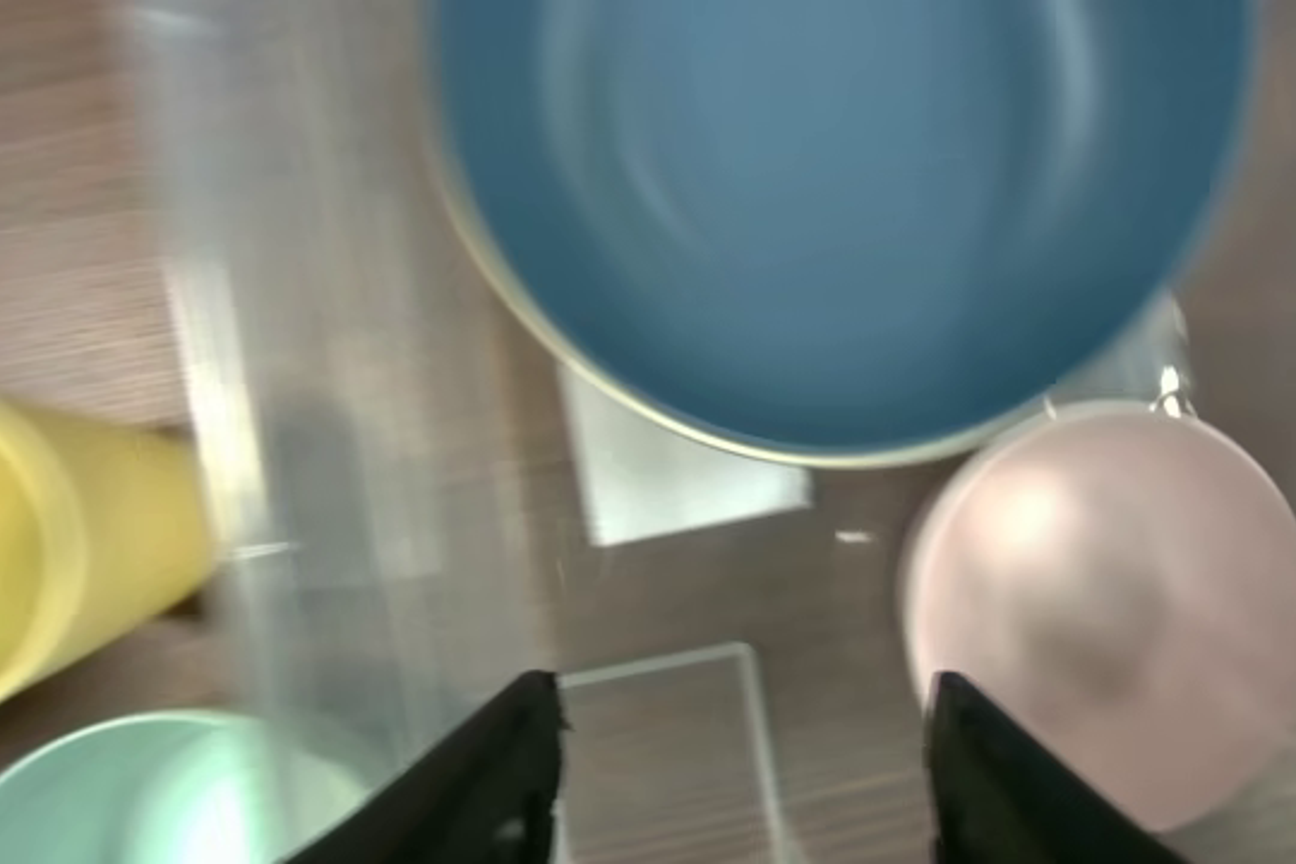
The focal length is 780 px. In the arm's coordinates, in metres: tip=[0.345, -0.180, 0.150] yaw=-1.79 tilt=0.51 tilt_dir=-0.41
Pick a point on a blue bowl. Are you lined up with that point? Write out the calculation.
Blue bowl: pixel (831, 207)
Going straight down, the gripper lands at: (696, 560)
Error right in the picture ≈ 0.043 m
Error up in the picture ≈ 0.116 m
Picture right, in the arm's axes = (cos(yaw), sin(yaw)) = (cos(-1.79), sin(-1.79)) = (-0.217, -0.976)
Picture up, in the arm's axes = (-sin(yaw), cos(yaw)) = (0.976, -0.217)
Move = error right × picture right + error up × picture up = 0.043 × (-0.217, -0.976) + 0.116 × (0.976, -0.217) = (0.104, -0.067) m
Target = tip + move = (0.345, -0.180) + (0.104, -0.067) = (0.449, -0.247) m
Length of the move = √(0.104² + (-0.067)²) = 0.124 m
Lined up (within 0.02 m)? 0.124 ≥ 0.02, so no
